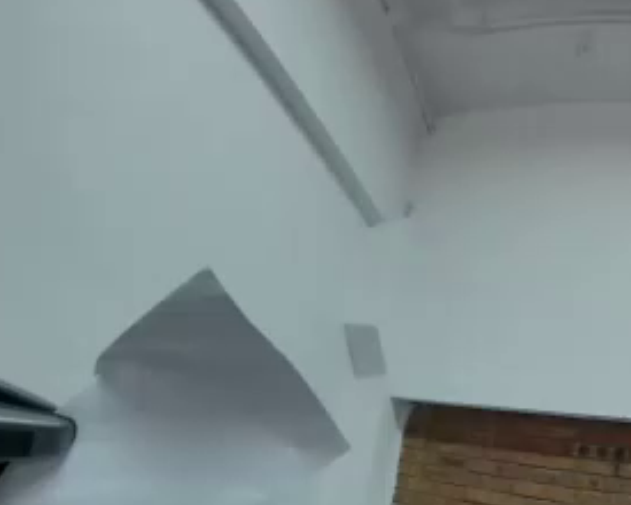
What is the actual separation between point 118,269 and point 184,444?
0.560 m

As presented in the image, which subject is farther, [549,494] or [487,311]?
[487,311]

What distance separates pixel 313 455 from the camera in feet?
0.893

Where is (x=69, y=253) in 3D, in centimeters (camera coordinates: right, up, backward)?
(-46.0, 2.4, -63.1)

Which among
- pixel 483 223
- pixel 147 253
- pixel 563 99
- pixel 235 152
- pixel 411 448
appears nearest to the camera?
pixel 147 253

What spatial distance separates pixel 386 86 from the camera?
65.27 inches

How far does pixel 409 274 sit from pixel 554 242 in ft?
2.066

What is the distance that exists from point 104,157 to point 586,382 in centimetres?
144.9

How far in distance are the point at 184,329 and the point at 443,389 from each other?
1.144 m

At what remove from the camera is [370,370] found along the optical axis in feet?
4.223

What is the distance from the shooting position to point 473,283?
1.329m

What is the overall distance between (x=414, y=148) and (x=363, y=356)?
3.890ft

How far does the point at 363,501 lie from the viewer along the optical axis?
3.305 ft

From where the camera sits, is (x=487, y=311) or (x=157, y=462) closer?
(x=157, y=462)

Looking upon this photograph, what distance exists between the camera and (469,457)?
3.481ft

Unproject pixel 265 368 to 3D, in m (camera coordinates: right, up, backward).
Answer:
(-0.042, -0.089, -0.267)

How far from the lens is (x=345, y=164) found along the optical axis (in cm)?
134.1

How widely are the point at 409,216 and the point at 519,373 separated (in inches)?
37.27

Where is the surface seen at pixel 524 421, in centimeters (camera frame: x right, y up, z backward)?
(77.1, -58.8, -102.7)

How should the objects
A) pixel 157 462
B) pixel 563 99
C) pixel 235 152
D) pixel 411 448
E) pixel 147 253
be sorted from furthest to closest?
1. pixel 563 99
2. pixel 411 448
3. pixel 235 152
4. pixel 147 253
5. pixel 157 462

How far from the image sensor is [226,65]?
999 millimetres

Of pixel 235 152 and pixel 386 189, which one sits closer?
pixel 235 152

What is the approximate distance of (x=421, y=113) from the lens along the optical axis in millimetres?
2014
